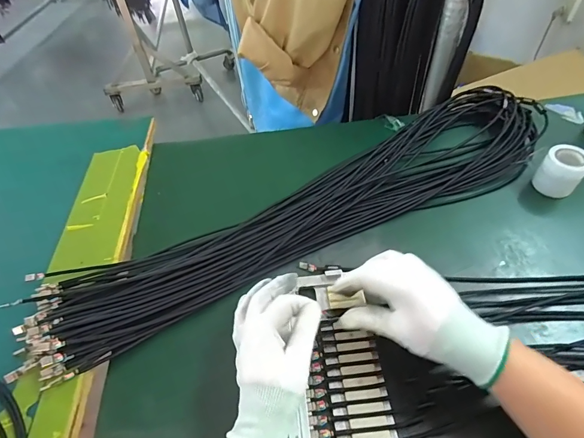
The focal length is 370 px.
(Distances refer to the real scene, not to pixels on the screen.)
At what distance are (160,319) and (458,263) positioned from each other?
0.372 metres

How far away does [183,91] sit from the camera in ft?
6.728

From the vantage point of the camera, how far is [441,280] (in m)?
0.362

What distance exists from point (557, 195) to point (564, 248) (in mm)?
75

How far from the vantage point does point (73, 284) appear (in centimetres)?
43.3

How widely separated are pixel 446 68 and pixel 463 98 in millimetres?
66

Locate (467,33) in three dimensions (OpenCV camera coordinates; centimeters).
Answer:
(25.2, -26.7, 54.0)

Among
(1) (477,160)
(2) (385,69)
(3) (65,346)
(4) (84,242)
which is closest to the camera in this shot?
(3) (65,346)

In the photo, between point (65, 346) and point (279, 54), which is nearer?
point (65, 346)

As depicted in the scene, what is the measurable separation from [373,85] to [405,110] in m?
0.075

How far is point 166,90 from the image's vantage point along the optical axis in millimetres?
2107

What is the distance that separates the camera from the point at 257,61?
68.7cm

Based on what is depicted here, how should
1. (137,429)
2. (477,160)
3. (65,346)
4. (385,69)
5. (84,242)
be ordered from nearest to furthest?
(137,429) < (65,346) < (84,242) < (477,160) < (385,69)

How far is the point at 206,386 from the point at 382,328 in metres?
0.182

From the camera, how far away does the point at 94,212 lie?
518mm

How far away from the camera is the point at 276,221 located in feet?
1.626

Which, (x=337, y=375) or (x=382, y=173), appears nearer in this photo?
(x=337, y=375)

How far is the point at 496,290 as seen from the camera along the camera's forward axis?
0.429 m

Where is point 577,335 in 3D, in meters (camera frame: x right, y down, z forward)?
(0.299, 0.122, 0.395)

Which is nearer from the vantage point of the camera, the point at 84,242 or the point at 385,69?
the point at 84,242

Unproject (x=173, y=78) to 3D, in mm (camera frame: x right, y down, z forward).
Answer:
(-670, -794, 2086)

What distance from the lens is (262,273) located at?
18.01 inches

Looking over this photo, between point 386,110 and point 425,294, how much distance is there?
0.463 metres
